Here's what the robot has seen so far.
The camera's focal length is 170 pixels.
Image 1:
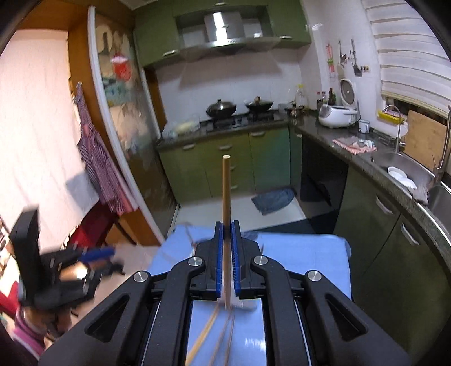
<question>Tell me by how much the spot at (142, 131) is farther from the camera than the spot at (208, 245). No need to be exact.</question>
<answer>4 ft</answer>
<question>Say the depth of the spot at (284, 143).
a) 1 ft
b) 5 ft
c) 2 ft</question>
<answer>b</answer>
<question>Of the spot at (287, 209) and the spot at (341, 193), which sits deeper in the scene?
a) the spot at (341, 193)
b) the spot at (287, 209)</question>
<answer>b</answer>
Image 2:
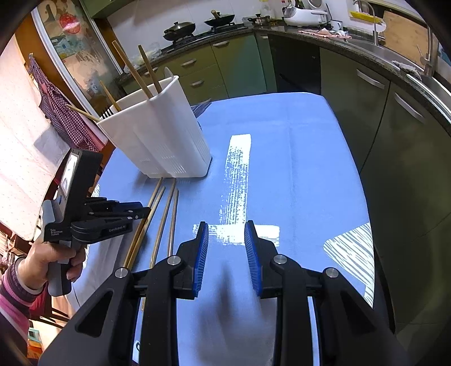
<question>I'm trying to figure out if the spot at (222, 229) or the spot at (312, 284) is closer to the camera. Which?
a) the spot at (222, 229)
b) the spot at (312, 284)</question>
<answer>b</answer>
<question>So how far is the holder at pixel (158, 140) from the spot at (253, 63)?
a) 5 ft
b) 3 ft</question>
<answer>a</answer>
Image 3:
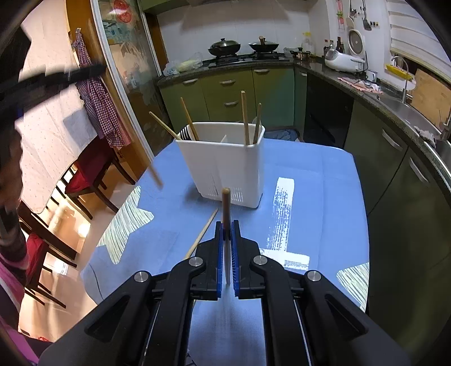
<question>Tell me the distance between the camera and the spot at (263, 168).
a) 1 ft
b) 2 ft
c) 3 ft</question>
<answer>a</answer>
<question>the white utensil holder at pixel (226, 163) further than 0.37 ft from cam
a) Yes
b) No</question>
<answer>a</answer>
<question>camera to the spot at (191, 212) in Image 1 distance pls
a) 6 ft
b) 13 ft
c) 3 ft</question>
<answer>a</answer>
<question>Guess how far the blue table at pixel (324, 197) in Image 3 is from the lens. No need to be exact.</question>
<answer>1 ft</answer>
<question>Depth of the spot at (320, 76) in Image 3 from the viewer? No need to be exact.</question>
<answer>3 ft</answer>
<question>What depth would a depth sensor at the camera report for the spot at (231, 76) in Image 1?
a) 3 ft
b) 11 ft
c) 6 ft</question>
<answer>c</answer>
